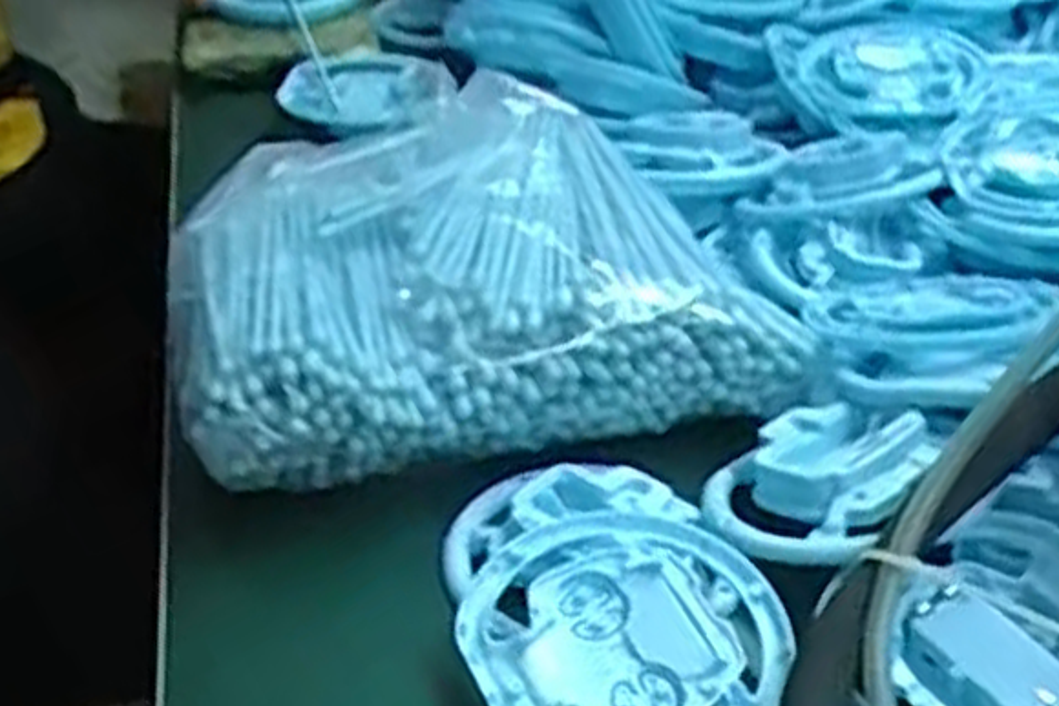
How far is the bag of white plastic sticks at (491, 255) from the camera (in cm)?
58.0
